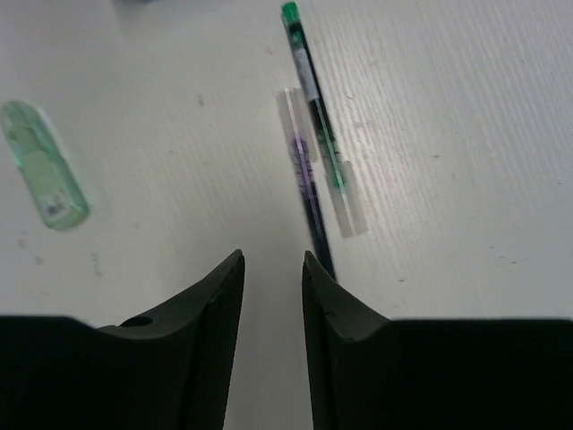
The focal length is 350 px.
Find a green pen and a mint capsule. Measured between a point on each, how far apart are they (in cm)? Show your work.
Green pen: at (313, 116), depth ≈ 20.7 cm
Mint capsule: at (45, 179), depth ≈ 21.5 cm
Gap across the image ≈ 16.9 cm
Depth gap = 21.5 − 20.7 = 0.8 cm
Total distance = √(gap across the image² + depth gap²) = √(16.9² + 0.8²) = 16.9 cm
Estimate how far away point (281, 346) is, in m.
0.218
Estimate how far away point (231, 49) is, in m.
0.212
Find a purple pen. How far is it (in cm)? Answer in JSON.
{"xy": [304, 179], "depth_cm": 21.1}
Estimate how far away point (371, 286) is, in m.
0.212
